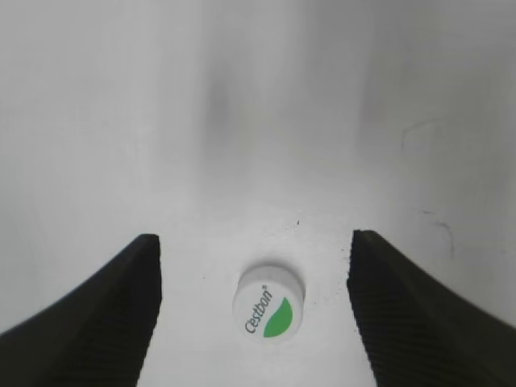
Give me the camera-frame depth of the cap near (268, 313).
17.6 cm
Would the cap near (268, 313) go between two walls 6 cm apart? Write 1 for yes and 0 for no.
1
